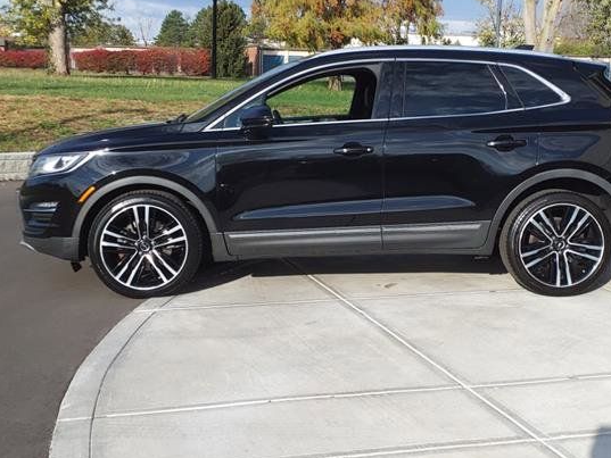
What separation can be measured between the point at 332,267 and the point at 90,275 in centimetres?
206

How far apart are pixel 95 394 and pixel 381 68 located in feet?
10.1

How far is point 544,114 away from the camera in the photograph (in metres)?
5.18

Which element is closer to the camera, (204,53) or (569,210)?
(569,210)

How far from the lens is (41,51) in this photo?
194 feet

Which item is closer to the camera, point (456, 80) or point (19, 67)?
point (456, 80)

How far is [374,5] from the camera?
35404 mm

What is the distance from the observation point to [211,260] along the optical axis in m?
5.91

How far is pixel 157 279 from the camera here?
5.34 m

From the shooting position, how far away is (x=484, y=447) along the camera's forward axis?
315 centimetres

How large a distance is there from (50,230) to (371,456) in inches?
126

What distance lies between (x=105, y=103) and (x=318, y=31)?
1986 centimetres

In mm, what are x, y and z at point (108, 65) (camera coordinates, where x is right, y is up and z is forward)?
(-14987, 12485, 54321)

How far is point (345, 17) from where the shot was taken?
34928 mm

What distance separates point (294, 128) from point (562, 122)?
197 centimetres

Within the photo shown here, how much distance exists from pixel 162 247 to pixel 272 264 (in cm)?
125

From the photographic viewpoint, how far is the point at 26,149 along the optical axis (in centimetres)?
1236

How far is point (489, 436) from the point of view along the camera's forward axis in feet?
10.6

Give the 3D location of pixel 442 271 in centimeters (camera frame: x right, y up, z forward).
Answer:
(115, -36, 597)

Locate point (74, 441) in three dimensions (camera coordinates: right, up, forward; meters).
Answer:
(-1.06, -0.98, 3.31)

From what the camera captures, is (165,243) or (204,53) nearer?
(165,243)
